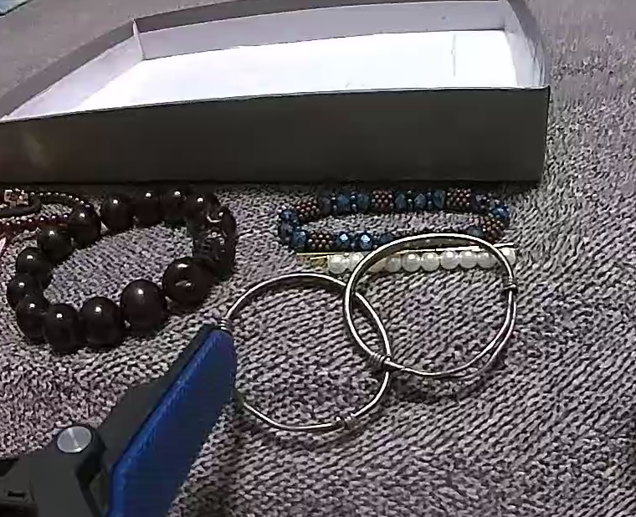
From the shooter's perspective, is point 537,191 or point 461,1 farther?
point 461,1

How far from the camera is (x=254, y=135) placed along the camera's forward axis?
0.185 metres

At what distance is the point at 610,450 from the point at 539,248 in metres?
0.065

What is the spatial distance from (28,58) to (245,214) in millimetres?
441

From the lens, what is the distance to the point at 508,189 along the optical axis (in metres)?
0.171

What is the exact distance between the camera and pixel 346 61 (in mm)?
297

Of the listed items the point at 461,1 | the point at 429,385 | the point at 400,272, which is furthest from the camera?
the point at 461,1

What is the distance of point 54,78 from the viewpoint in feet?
0.987

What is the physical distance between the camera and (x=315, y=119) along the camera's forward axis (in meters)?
0.174

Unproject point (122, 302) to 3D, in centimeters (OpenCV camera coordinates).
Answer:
(-5.9, 1.4, 14.7)

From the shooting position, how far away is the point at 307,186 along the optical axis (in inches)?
7.62

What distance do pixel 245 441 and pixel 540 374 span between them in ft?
0.257

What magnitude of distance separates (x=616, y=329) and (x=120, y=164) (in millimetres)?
197

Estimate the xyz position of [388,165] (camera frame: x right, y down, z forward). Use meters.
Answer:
(0.025, -0.033, 0.179)

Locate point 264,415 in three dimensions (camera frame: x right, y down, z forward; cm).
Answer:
(-1.5, 4.1, 13.1)

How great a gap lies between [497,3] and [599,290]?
241mm

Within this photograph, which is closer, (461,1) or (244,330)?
(244,330)

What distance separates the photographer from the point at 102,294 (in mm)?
164

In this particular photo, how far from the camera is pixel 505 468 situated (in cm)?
11.2

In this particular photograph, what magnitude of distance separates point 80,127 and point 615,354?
21.6 centimetres

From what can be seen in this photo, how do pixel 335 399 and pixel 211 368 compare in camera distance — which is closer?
pixel 211 368

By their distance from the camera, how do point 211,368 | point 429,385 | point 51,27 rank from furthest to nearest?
point 51,27 > point 429,385 > point 211,368

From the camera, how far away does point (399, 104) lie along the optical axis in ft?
0.536
